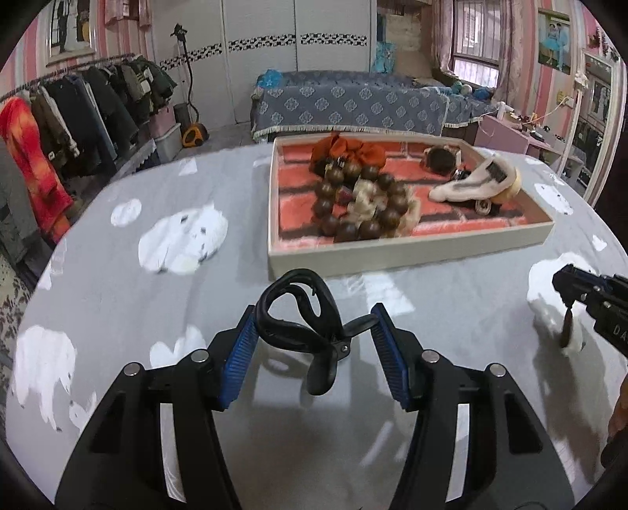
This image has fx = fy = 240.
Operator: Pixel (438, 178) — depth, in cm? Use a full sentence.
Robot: In this image, the depth of pixel (438, 178) is roughly 30 centimeters.
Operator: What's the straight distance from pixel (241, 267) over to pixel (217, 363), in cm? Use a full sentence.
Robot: The distance separating pixel (241, 267) and pixel (217, 363) is roughly 14 centimeters.
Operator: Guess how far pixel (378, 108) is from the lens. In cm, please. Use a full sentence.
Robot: From where the picture was taken, pixel (378, 108) is about 132 centimeters away.
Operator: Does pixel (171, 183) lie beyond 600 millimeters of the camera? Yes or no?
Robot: No.
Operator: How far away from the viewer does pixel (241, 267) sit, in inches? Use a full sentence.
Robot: Along the camera's viewing axis, pixel (241, 267) is 8 inches out.
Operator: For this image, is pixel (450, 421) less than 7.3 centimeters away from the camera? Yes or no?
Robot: Yes.
